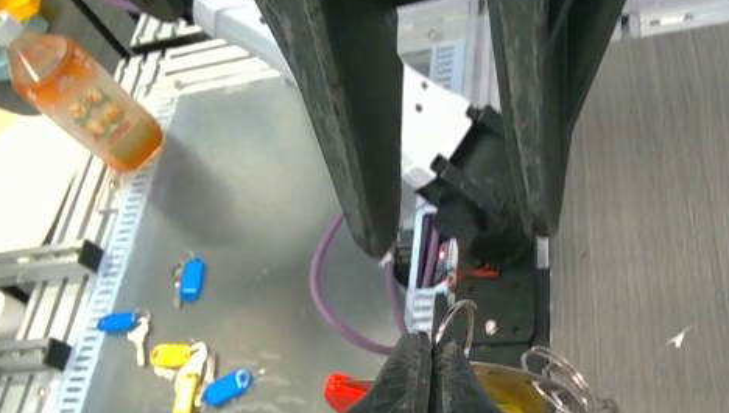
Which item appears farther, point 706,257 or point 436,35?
point 436,35

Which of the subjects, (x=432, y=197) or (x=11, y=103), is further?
(x=11, y=103)

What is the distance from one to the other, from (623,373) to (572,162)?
0.678 feet

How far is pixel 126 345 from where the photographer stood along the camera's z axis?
70.6 centimetres

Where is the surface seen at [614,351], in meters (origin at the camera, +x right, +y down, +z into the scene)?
(0.196, 0.113, 0.501)

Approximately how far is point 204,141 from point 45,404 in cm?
33.2

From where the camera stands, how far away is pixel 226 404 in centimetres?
61.8

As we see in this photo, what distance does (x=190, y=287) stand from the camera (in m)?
0.707

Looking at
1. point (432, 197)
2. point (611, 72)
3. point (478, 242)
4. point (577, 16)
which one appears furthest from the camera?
point (611, 72)

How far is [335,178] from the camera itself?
14.8cm

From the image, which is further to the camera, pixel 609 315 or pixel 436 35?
pixel 436 35

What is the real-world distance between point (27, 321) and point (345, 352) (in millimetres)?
403

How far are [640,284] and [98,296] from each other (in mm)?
563

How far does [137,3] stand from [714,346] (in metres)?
0.469

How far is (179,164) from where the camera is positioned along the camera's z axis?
82.3cm

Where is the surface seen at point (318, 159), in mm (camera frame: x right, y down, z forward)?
(-46, -48, 739)

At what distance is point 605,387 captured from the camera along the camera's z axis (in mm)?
490

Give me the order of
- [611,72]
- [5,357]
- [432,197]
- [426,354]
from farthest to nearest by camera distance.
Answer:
[5,357] > [611,72] > [432,197] > [426,354]

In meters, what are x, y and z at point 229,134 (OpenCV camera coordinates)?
(-0.152, -0.081, 0.815)

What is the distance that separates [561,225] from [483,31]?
26.0cm

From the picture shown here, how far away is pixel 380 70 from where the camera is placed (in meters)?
0.168

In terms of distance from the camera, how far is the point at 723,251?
0.507 meters

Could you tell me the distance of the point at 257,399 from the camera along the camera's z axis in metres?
0.607
